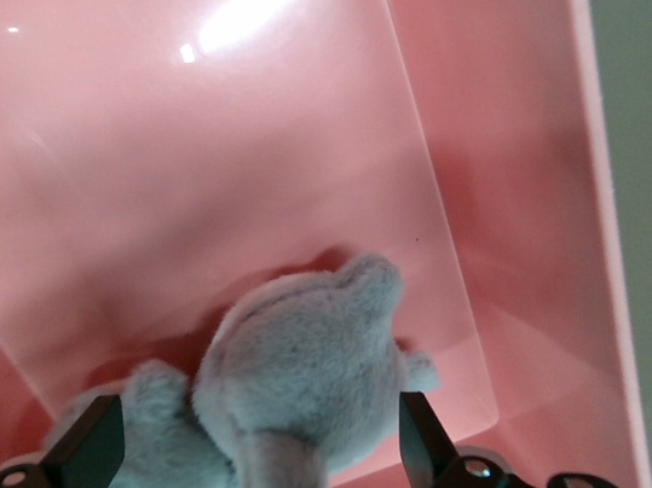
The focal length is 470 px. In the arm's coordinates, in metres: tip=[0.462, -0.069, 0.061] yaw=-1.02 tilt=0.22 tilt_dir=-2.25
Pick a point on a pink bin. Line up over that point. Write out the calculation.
Pink bin: pixel (153, 127)
Spot straight below the gripper: (261, 401)
Gap right in the image ≈ -0.040 m
Gap up in the image ≈ 0.090 m
Image right, in the arm's axes = (cos(yaw), sin(yaw)) = (cos(-1.02), sin(-1.02)) = (0.523, -0.852)
Image up, in the arm's axes = (-sin(yaw), cos(yaw)) = (0.852, 0.523)
Move = gap right × image right + gap up × image up = -0.040 × (0.523, -0.852) + 0.090 × (0.852, 0.523) = (0.056, 0.081) m
Target = tip + move = (0.462, -0.069) + (0.056, 0.081) = (0.518, 0.012) m
Length of the move = √(0.056² + 0.081²) = 0.098 m
Lined up before the move (within 0.02 m)? 0.098 ≥ 0.02, so no
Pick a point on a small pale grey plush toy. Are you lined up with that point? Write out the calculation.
Small pale grey plush toy: pixel (304, 375)
Spot straight below the gripper: (261, 401)
Gap right in the image ≈ 0.015 m
Gap up in the image ≈ 0.012 m
Image right, in the arm's axes = (cos(yaw), sin(yaw)) = (cos(-1.02), sin(-1.02)) = (0.523, -0.852)
Image up, in the arm's axes = (-sin(yaw), cos(yaw)) = (0.852, 0.523)
Move = gap right × image right + gap up × image up = 0.015 × (0.523, -0.852) + 0.012 × (0.852, 0.523) = (0.018, -0.007) m
Target = tip + move = (0.462, -0.069) + (0.018, -0.007) = (0.480, -0.076) m
Length of the move = √(0.018² + (-0.007)²) = 0.019 m
Lined up (within 0.02 m)? 0.019 < 0.02, so yes
